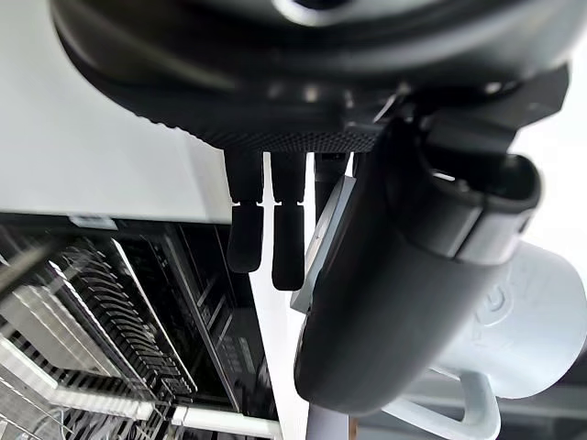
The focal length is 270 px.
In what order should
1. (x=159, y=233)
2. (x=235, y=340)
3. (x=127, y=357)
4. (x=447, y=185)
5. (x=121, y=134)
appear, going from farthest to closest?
(x=127, y=357) → (x=235, y=340) → (x=159, y=233) → (x=121, y=134) → (x=447, y=185)

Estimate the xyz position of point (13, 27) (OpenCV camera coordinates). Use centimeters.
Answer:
(-22.7, -15.8, 19.9)

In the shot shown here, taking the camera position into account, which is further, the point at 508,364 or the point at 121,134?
the point at 121,134

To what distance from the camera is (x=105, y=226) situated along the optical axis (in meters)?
0.327

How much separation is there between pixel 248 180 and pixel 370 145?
0.074m

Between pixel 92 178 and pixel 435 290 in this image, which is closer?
pixel 435 290

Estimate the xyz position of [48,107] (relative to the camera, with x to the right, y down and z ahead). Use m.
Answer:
(-0.228, -0.110, 0.238)

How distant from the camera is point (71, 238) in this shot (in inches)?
13.81

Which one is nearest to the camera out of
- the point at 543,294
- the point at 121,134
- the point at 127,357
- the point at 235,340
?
the point at 543,294

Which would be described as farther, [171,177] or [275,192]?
[171,177]

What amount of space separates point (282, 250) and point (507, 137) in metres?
0.104

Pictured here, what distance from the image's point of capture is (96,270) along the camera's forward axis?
0.388 m

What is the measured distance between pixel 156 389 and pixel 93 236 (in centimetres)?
48.9

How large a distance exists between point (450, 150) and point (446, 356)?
10.0cm

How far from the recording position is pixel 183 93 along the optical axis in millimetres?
47

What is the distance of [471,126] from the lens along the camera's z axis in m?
0.044

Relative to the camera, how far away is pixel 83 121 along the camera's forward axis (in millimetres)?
242

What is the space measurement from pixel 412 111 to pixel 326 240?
76mm

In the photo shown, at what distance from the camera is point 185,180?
26.5cm

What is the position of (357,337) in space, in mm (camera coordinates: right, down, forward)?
(10, 21, 55)

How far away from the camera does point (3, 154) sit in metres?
0.278

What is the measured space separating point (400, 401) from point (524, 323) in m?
0.059

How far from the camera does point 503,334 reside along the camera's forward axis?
11.0cm
